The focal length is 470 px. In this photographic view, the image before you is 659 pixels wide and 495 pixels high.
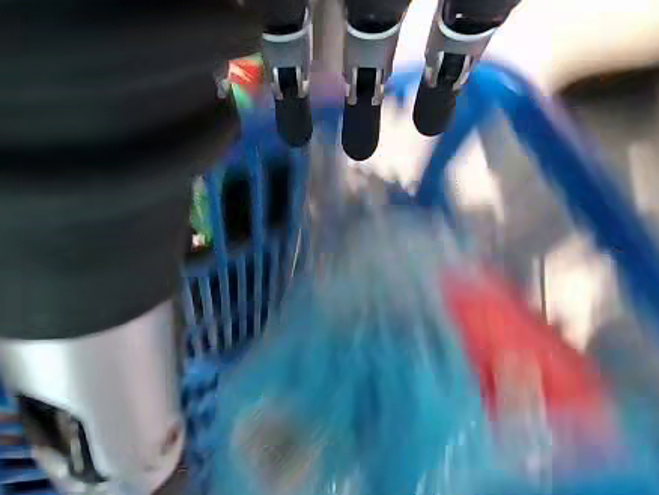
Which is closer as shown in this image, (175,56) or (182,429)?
(175,56)

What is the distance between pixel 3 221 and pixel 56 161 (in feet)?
0.034

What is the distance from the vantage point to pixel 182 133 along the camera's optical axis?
6.0cm

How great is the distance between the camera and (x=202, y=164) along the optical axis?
2.57 inches

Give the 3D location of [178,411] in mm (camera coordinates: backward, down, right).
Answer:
(-103, 36, -34)

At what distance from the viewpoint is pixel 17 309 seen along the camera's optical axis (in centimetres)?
6.8

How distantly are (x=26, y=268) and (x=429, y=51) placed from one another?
12.3 centimetres

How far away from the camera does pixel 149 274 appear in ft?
0.242

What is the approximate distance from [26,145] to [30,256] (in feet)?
0.058

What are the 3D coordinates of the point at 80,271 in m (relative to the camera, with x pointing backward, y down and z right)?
(-0.066, 0.003, -0.036)

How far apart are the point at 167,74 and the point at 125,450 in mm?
75

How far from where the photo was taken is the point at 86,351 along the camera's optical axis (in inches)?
2.99

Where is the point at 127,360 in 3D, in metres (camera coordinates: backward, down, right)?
(-0.081, 0.020, -0.036)

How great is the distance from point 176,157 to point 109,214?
12 mm

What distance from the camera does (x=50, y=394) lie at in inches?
3.12

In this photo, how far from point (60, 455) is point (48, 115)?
7.0cm

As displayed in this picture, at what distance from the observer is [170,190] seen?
0.210 ft

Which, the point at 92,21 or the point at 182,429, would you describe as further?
the point at 182,429

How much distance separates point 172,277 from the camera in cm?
8.0

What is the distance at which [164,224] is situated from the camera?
0.228 ft
